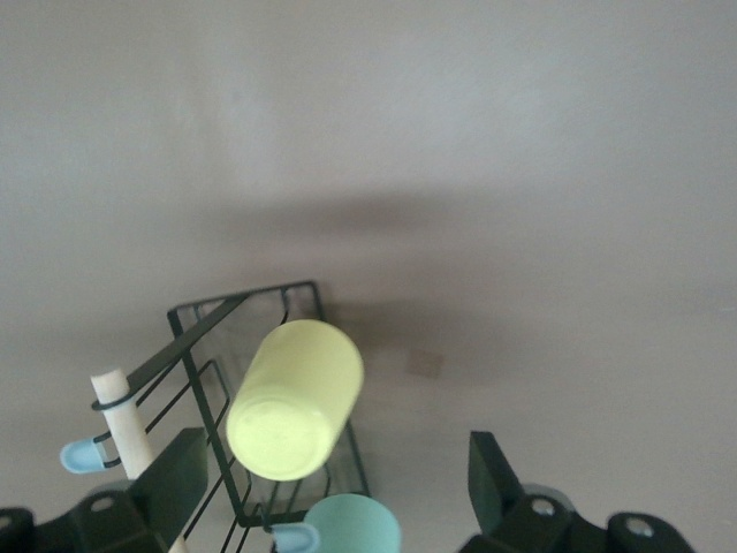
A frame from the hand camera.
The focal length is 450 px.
Which of the mint cup near 351,524 and the yellow cup near 294,398 is the camera farther from?
Answer: The mint cup is the farther one.
is the camera less than 20 centimetres away from the spot at 600,411
True or false?
Answer: False
Please identify which of the spot at 601,393 and the spot at 422,76 is nearest the camera.
Answer: The spot at 422,76.
